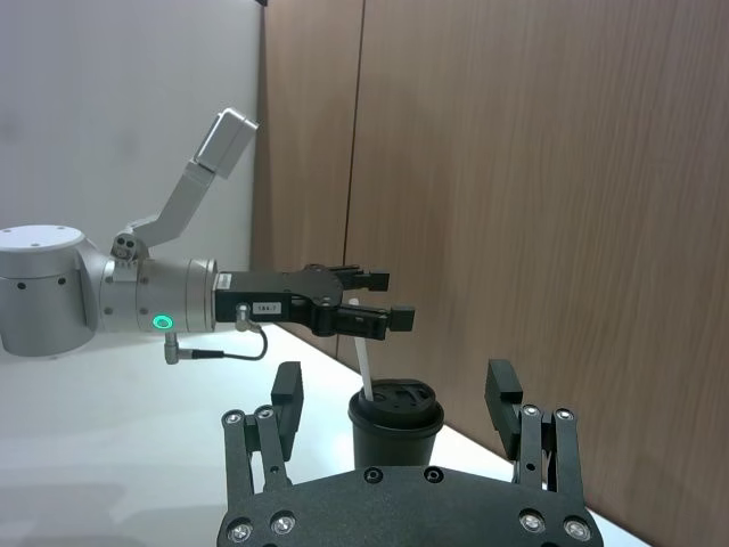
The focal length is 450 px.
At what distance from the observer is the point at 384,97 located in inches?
25.64

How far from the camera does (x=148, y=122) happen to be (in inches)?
33.01

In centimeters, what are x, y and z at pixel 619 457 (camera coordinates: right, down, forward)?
(24.1, 17.5, 42.3)

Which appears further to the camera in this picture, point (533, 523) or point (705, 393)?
point (705, 393)

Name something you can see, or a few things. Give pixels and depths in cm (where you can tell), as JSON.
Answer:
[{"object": "white straw", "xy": [363, 362]}, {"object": "black lidded cup", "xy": [395, 427], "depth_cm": 38.6}]

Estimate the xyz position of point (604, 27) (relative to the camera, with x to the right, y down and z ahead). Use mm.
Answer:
(222, -230, 414)

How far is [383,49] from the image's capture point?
64.8 cm

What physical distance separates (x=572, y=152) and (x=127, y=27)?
0.780m

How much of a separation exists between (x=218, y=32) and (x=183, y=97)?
14.7 cm

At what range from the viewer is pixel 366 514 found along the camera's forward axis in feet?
0.349

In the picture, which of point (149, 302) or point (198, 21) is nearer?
point (149, 302)

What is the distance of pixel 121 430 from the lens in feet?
1.729

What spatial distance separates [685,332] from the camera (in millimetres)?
376

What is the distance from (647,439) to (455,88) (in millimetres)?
433

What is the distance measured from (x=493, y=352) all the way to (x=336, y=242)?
342 mm

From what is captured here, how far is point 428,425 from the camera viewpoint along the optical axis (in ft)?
1.300

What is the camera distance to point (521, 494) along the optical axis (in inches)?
4.37

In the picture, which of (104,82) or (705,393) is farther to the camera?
(104,82)
